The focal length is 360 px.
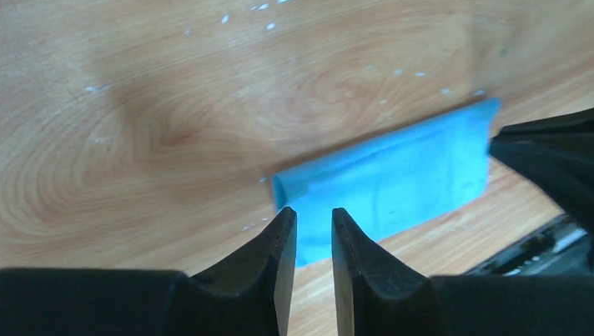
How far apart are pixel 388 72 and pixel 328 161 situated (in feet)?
0.172

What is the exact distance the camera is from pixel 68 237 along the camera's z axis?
14.5 cm

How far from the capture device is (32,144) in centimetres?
12.9

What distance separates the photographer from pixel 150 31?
5.10 inches

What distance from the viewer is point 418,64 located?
178 millimetres

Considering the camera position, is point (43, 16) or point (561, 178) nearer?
point (43, 16)

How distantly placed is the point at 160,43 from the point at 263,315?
0.354 feet

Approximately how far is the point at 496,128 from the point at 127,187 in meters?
0.208

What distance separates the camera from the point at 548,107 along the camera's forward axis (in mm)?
230

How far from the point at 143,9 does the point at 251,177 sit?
7.8cm

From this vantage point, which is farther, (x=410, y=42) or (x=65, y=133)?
(x=410, y=42)

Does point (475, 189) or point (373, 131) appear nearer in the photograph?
point (373, 131)

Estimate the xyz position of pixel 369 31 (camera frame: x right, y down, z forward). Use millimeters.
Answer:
(33, -62, 161)

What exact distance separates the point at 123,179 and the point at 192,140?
3.1 cm

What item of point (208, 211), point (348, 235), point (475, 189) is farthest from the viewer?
point (475, 189)

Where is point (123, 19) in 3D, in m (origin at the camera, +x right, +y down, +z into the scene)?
(-0.059, -0.051, 0.125)

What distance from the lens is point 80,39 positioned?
4.84 inches

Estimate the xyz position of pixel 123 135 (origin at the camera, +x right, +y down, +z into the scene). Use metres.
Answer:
(-0.065, -0.012, 0.139)

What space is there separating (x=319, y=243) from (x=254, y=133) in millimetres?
73

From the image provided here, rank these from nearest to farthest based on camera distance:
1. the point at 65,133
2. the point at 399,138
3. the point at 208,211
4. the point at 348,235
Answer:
the point at 348,235 → the point at 65,133 → the point at 208,211 → the point at 399,138

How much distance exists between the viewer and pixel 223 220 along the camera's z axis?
16.9cm

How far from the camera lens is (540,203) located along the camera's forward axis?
0.269 m

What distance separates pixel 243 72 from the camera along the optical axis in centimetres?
14.7
